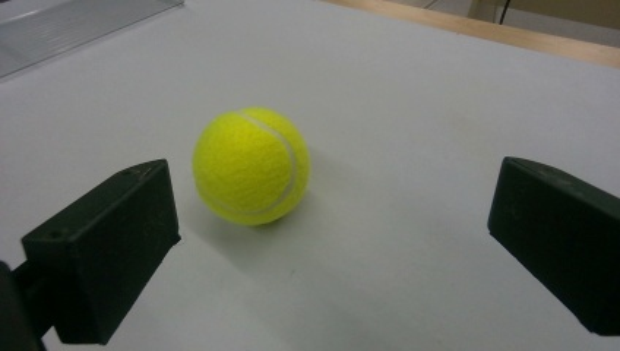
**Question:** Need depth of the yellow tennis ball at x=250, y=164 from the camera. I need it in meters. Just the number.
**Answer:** 0.154

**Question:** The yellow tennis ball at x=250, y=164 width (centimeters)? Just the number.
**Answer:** 6.1

